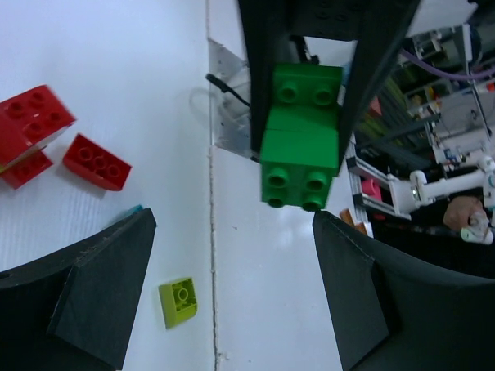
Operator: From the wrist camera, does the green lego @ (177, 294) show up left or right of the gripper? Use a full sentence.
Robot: With respect to the fingers, the green lego @ (177, 294) is located on the left.
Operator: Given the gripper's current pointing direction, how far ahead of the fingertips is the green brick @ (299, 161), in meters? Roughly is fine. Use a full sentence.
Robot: The green brick @ (299, 161) lies ahead of the gripper tips, along the gripper axis, by 0.01 meters.
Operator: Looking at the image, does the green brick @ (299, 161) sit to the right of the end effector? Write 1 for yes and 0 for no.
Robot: 1
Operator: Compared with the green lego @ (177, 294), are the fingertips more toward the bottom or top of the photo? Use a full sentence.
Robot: The fingertips are closer to the top edge than the green lego @ (177, 294).
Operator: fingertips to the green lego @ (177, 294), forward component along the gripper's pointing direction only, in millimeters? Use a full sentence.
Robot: Ignoring sideways offset, the green lego @ (177, 294) is ahead of the fingertips along the gripper's axis by 47 millimeters.
